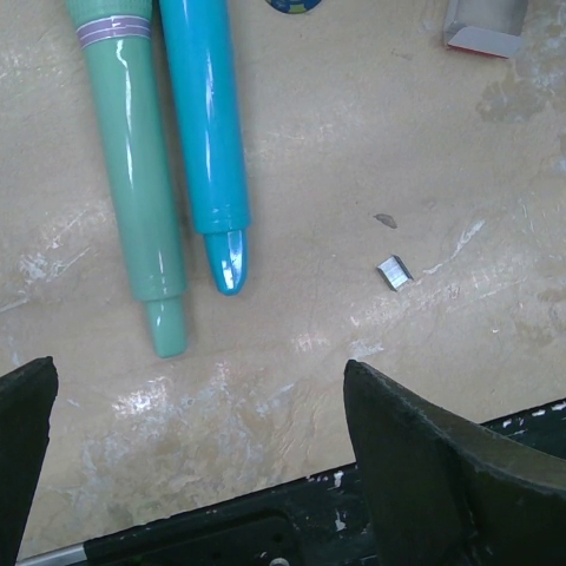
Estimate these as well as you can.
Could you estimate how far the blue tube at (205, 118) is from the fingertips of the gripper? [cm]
15.1cm.
